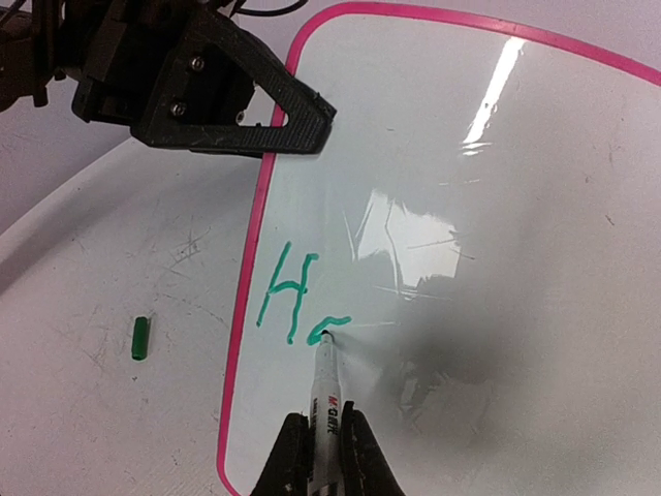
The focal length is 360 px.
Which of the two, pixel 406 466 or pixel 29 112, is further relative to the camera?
pixel 29 112

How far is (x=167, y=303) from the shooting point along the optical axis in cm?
32.9

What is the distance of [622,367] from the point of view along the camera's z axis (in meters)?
0.10

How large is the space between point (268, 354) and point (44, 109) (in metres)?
0.58

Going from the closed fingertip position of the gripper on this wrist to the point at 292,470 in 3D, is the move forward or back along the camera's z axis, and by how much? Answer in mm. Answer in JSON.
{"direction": "back", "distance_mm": 30}

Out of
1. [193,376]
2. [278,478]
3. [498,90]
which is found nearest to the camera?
[278,478]

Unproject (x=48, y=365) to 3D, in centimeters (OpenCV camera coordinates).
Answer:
(-28.4, 12.0, 28.0)

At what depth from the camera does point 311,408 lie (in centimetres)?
9.4

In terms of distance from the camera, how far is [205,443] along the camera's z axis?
9.31 inches

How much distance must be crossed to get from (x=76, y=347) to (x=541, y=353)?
38.5 centimetres

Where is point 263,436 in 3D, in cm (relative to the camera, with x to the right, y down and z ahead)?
(-3.1, 10.0, 17.2)

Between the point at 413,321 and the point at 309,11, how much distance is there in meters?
0.60

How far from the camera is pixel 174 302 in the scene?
329 millimetres

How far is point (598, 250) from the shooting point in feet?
0.33

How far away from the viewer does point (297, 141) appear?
0.437ft

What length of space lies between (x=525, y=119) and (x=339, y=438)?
115 mm

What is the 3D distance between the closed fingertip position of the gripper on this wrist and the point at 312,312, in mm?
60

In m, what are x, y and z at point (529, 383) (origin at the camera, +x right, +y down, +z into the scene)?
(0.081, 0.053, 0.117)

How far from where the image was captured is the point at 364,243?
0.444 ft

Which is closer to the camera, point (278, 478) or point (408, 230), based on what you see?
point (278, 478)

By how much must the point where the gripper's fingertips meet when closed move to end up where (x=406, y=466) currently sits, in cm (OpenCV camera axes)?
(3.7, 5.0, 4.8)

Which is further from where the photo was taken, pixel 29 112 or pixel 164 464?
pixel 29 112

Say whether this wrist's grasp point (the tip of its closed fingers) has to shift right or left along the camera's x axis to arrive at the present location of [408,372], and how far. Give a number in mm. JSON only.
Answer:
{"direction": "right", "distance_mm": 33}

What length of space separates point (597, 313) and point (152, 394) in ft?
1.02

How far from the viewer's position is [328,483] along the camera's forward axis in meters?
0.06

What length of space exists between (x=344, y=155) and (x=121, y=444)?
11.09 inches

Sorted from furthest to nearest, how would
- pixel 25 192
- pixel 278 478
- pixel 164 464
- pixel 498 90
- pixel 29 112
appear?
pixel 25 192
pixel 29 112
pixel 164 464
pixel 498 90
pixel 278 478
